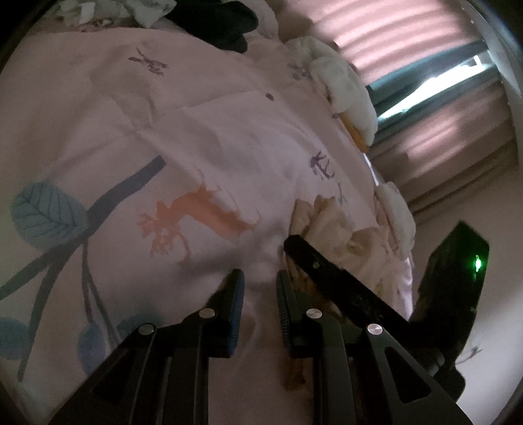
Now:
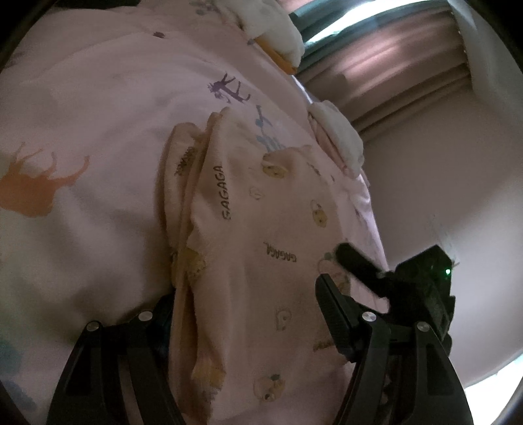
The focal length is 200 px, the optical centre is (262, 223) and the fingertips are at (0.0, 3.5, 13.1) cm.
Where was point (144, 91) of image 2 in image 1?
[274, 159]
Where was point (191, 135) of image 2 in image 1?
[308, 214]
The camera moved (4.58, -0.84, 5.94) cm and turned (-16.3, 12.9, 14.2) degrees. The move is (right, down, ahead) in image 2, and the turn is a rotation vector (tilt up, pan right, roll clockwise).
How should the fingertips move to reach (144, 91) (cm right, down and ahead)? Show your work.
Match in image 1: (274, 159)
Lens distortion: too large to triangulate
Depth ≈ 12.3 cm
Right of the camera ≈ -10.2 cm
Down from the camera ≈ -11.4 cm
Offset = (right, down, depth) − fingertips = (-10.2, -11.4, 12.3) − (0.0, 3.5, 13.1) = (-10.2, -14.9, -0.8) cm
Between the fingers? no
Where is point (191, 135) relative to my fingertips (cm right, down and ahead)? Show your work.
Match in image 1: (308, 214)
Lens distortion: too large to triangulate
Depth ≈ 13.5 cm
Right of the camera ≈ -5.4 cm
Down from the camera ≈ -6.7 cm
Offset = (right, down, depth) − fingertips = (-5.4, -6.7, 13.5) − (0.0, 3.5, 13.1) = (-5.4, -10.2, 0.4) cm
Between the fingers? no
